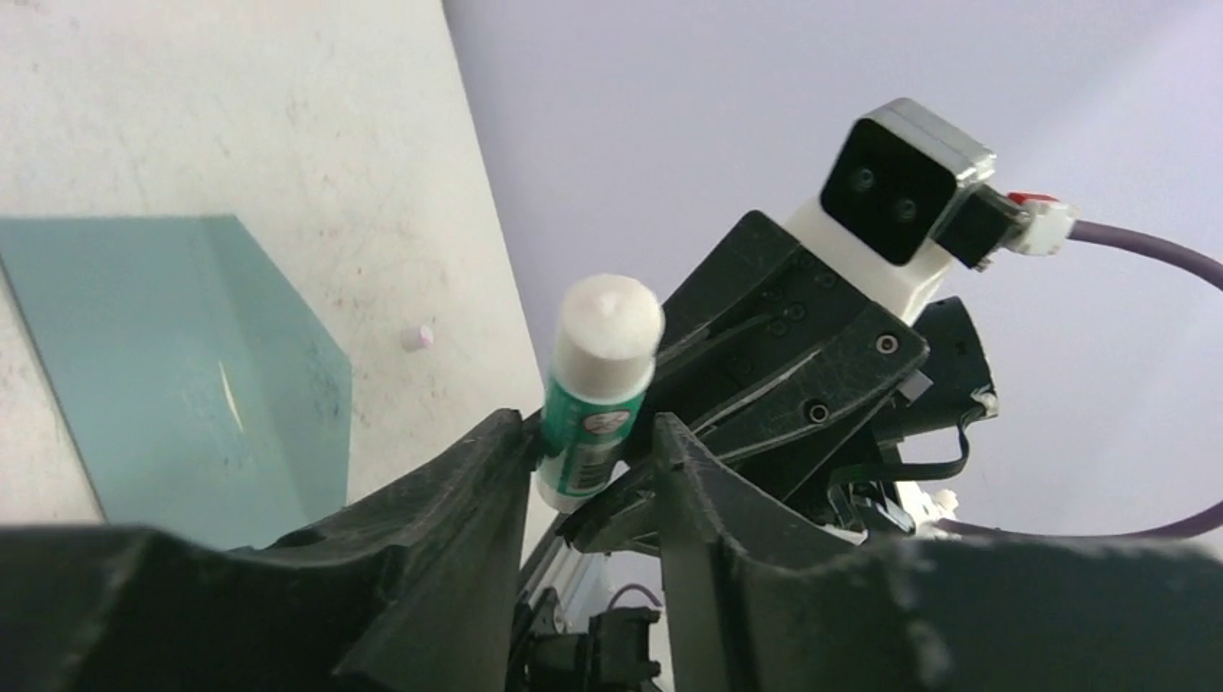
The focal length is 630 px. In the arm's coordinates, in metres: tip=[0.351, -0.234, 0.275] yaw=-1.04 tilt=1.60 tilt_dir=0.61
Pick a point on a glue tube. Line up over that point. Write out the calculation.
Glue tube: pixel (609, 332)
Spot straight below the gripper: left of the image
Gap right in the image ≈ -0.043 m (measured in the arm's xy plane; from this camera angle, the point appears right of the landing spot)
Gap up in the image ≈ -0.019 m
Image right, in the arm's axes = (cos(yaw), sin(yaw)) = (cos(-1.04), sin(-1.04)) = (0.506, -0.862)
Image up, in the arm's axes = (-sin(yaw), cos(yaw)) = (0.862, 0.506)
Move = gap right × image right + gap up × image up = -0.043 × (0.506, -0.862) + (-0.019) × (0.862, 0.506) = (-0.038, 0.027) m
New position = tip + move = (0.351, -0.234) + (-0.038, 0.027) = (0.313, -0.207) m
Length of the move = √((-0.038)² + 0.027²) = 0.047 m
Lined up before moving (within 0.02 m)? 0.047 ≥ 0.02, so no
